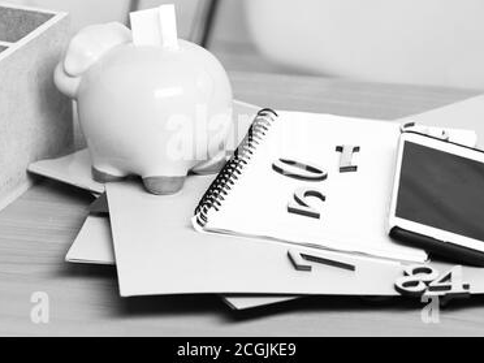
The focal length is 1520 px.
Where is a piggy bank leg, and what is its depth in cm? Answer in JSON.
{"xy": [163, 185], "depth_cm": 110.1}
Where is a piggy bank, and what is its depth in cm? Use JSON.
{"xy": [147, 107], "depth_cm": 107.4}
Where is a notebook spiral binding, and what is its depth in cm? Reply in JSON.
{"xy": [234, 165], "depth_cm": 112.4}
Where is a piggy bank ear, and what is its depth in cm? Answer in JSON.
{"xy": [93, 46], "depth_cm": 110.6}
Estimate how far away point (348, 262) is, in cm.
103.0
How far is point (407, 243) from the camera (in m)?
1.042
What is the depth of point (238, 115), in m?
1.255
